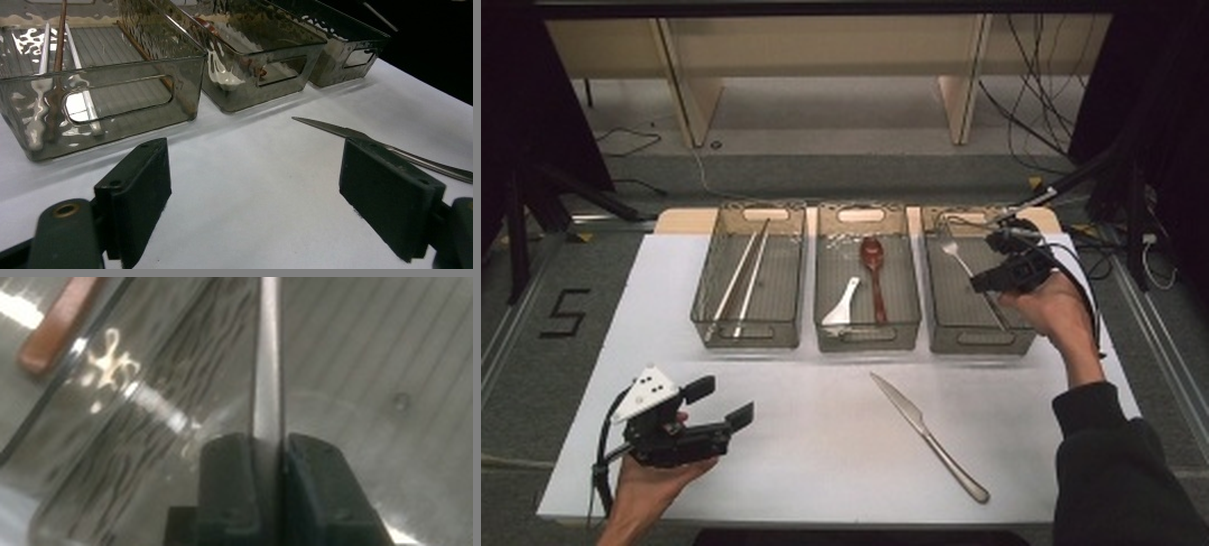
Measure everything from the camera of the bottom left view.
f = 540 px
Of the spot at (x=294, y=367) and the spot at (x=124, y=421), the one sitting further away is the spot at (x=294, y=367).
Judging by eye, the spot at (x=124, y=290) is 17.6 cm from the camera.
From where the picture was taken, the spot at (x=414, y=357) is about 25.0 cm away.
Relative to the camera, the spot at (x=75, y=315) sits at a depth of 24.9 cm.
In the real scene, the spot at (x=75, y=315) and the spot at (x=124, y=421) are separated by 10.2 cm, point to point.
The 3D distance between the spot at (x=294, y=367) and the spot at (x=299, y=472) comes to 16.6 cm.
Between the spot at (x=299, y=472) and the spot at (x=407, y=278), the lens is nearest to the spot at (x=299, y=472).
